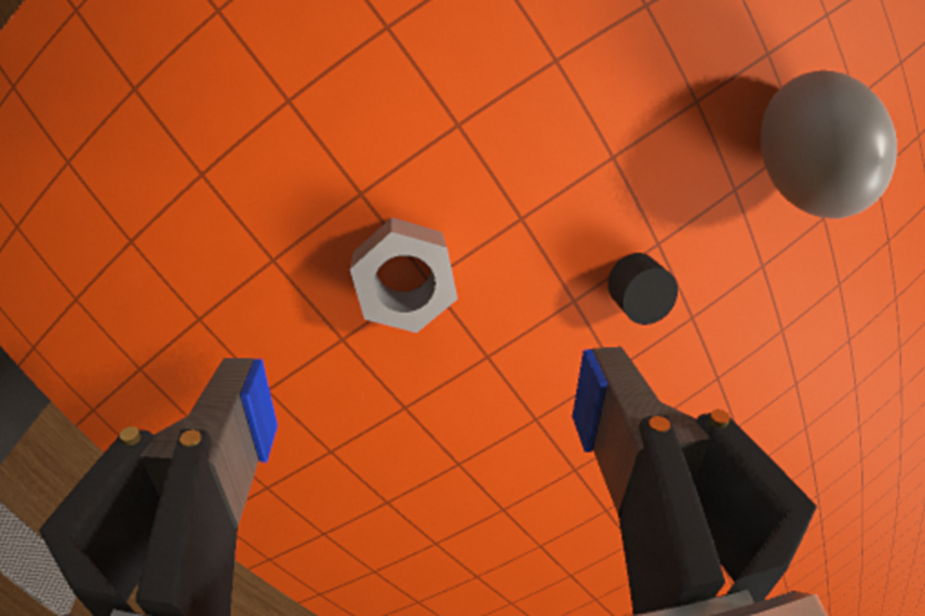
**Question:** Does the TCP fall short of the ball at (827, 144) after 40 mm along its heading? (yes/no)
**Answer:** Yes

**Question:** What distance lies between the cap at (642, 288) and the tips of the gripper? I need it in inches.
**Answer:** Approximately 5 in

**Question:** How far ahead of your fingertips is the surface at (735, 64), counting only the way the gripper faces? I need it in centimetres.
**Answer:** Approximately 11 cm

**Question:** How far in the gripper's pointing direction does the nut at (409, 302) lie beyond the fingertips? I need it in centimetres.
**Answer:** Approximately 9 cm

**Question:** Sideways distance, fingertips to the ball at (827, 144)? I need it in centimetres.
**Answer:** Right by 16 cm

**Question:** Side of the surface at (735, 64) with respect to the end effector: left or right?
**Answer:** Right

